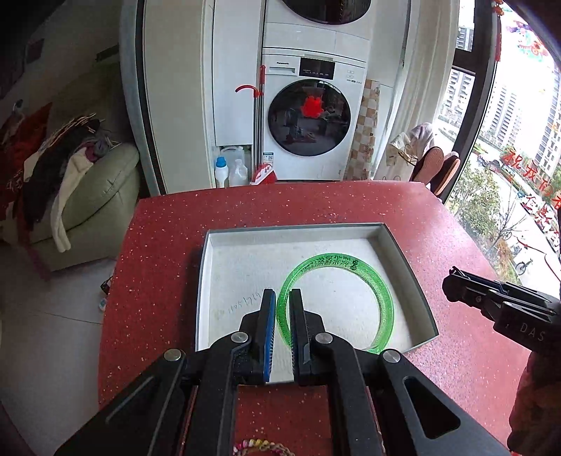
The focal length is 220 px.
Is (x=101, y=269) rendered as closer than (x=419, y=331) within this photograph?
No

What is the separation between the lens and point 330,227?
0.34 meters

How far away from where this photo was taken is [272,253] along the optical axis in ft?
1.08

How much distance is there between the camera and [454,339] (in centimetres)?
22.1

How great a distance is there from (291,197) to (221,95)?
0.96 m

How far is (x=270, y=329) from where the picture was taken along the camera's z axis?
0.274 feet

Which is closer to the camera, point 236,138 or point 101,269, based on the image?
point 101,269

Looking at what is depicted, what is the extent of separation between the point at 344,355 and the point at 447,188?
4.652ft

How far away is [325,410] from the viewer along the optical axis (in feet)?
0.56

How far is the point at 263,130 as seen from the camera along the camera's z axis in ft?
3.50

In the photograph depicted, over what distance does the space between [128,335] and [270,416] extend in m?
0.21

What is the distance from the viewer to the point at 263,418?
6.46 inches

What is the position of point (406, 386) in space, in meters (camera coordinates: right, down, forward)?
(0.041, 0.051, 0.047)

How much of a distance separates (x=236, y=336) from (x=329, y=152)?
1.40 meters

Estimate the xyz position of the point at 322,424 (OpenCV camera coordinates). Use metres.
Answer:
(0.045, 0.211, 0.159)

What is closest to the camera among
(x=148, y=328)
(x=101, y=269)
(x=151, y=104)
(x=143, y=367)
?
(x=143, y=367)

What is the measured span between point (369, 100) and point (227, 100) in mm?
876

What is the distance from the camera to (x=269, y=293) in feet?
0.38

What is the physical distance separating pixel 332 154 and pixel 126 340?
141.2cm

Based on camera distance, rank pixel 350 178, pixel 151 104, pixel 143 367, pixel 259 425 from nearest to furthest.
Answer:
pixel 259 425, pixel 143 367, pixel 151 104, pixel 350 178

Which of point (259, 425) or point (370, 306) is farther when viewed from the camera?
point (370, 306)

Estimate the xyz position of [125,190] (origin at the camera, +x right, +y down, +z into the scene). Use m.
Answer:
(-0.672, -0.172, 0.757)

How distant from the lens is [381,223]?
1.130 ft
